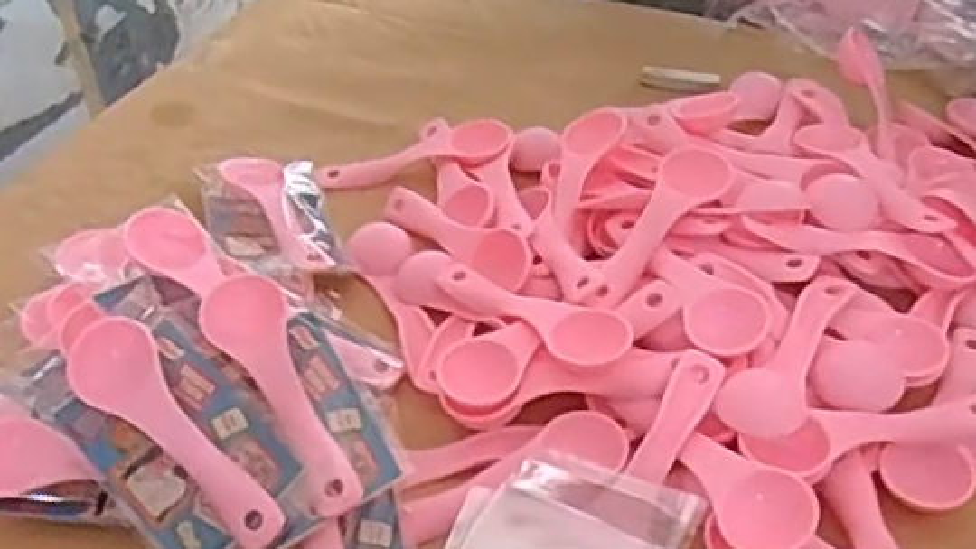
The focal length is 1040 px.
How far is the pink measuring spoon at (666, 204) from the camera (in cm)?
49.9
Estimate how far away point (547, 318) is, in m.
0.47
